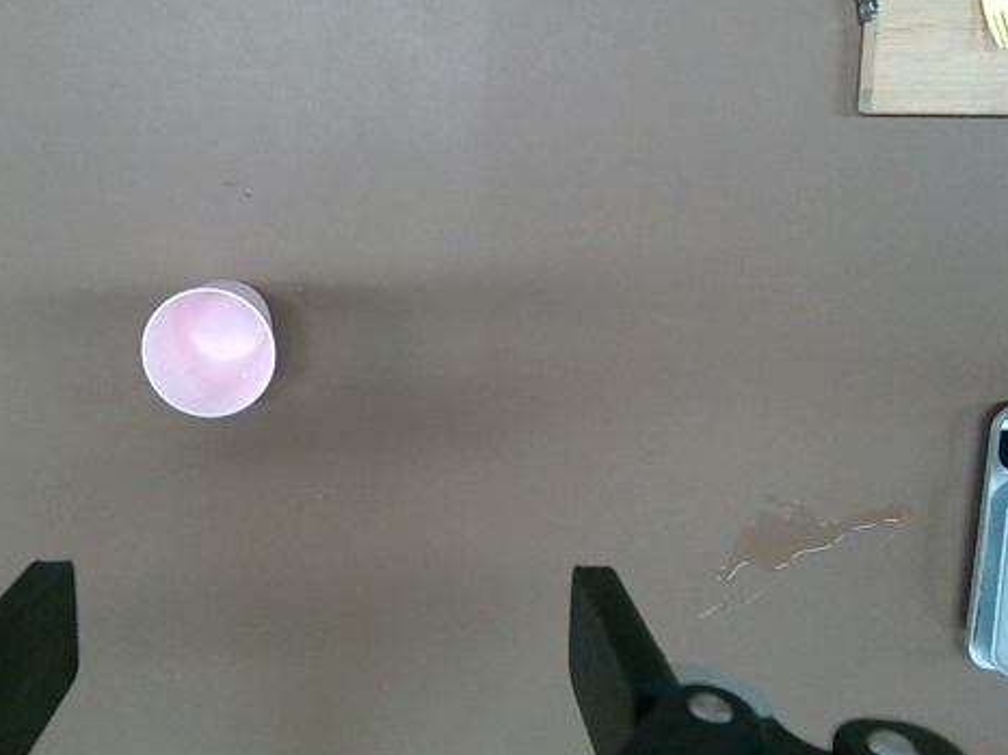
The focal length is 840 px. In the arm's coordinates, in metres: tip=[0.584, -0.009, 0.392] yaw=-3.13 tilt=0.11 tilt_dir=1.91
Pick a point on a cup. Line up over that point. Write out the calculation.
Cup: pixel (208, 349)
Spot straight below the gripper: (344, 246)
Offset right in the picture ≈ -0.092 m
Offset up in the picture ≈ -0.065 m
Picture right, in the arm's axes = (cos(yaw), sin(yaw)) = (cos(-3.13), sin(-3.13)) = (-1.000, -0.012)
Picture up, in the arm's axes = (-sin(yaw), cos(yaw)) = (0.012, -1.000)
Move = offset right × picture right + offset up × picture up = -0.092 × (-1.000, -0.012) + (-0.065) × (0.012, -1.000) = (0.091, 0.066) m
Target = tip + move = (0.584, -0.009) + (0.091, 0.066) = (0.675, 0.057) m
Distance to move = √(0.091² + 0.066²) = 0.112 m
Lined up already (within 0.02 m)? 0.112 ≥ 0.02, so no
